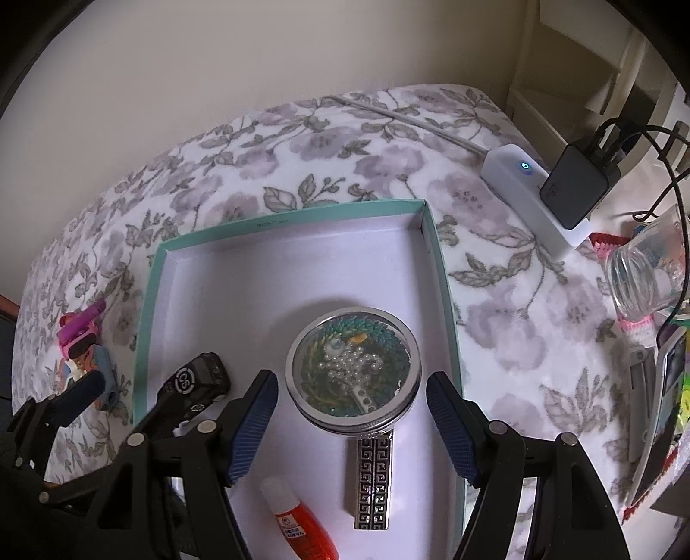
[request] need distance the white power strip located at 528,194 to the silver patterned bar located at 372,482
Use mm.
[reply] Close to 241 mm.
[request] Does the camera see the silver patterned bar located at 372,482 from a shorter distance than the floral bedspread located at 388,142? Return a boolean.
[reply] True
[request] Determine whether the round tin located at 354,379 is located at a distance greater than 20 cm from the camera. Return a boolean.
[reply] False
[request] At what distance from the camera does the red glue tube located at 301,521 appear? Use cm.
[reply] Its depth is about 11.9 cm.
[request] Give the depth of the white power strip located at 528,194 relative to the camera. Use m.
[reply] Close to 0.170 m.
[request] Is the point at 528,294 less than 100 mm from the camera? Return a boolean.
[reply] False
